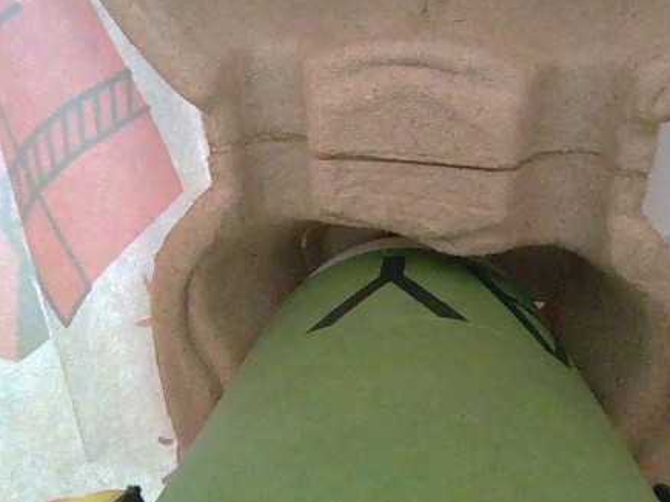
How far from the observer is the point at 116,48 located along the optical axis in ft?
0.46

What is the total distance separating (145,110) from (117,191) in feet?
0.07

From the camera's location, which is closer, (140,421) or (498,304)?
(498,304)

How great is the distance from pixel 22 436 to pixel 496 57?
0.18 metres

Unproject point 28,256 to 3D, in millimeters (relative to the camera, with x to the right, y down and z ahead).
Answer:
(-79, 2, 163)

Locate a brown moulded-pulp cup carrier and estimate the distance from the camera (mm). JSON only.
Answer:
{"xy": [424, 122], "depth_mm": 86}

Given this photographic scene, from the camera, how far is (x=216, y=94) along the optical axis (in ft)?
0.30

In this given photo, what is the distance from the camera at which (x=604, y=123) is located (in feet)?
0.28

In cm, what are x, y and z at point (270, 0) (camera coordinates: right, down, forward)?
(-1.0, -4.0, 10.0)

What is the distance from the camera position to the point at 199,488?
0.221 feet

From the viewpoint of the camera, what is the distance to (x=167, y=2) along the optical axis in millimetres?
94

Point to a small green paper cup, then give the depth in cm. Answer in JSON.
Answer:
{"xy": [393, 445], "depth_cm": 6.4}

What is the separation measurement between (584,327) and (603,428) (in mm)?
42

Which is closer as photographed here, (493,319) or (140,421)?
(493,319)

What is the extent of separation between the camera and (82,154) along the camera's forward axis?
5.92 inches

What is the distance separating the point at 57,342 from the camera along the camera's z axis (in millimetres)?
174

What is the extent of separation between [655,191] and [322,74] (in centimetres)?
9.7

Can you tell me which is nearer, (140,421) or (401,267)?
(401,267)

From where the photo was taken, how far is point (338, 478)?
0.06 m
